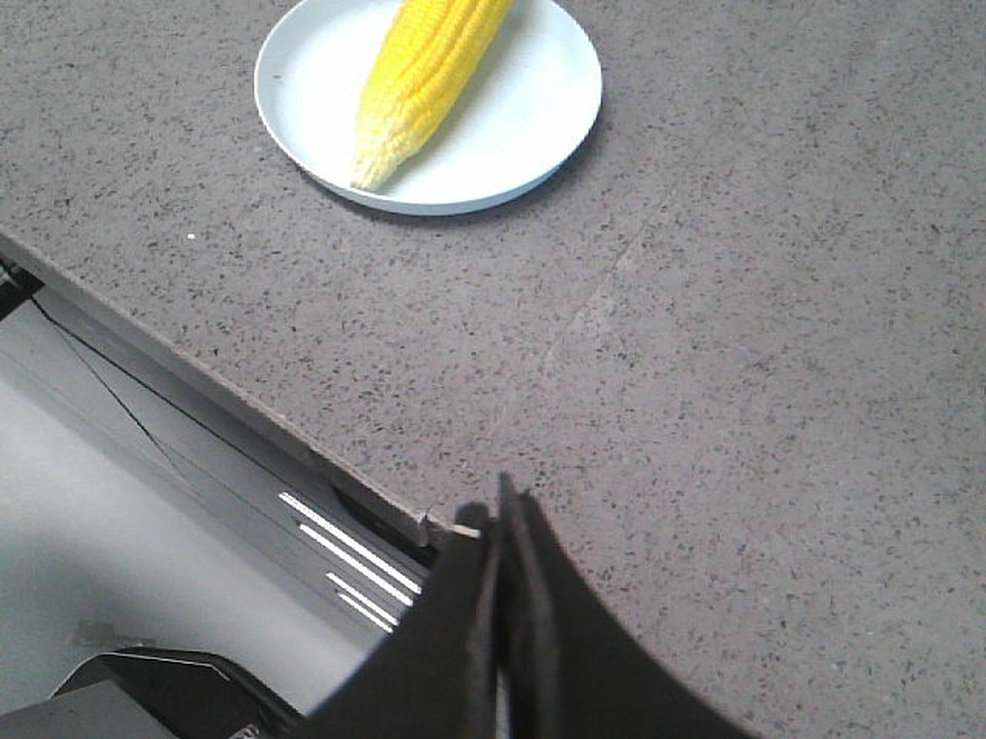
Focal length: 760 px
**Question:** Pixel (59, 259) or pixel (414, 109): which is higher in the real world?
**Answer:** pixel (414, 109)

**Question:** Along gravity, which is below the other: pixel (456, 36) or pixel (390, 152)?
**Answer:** pixel (390, 152)

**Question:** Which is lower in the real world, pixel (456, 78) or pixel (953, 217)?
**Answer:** pixel (953, 217)

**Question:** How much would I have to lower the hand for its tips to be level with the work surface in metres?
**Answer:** about 0.181 m

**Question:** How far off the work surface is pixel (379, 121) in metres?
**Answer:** about 0.033 m

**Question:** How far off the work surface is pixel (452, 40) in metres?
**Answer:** about 0.045 m

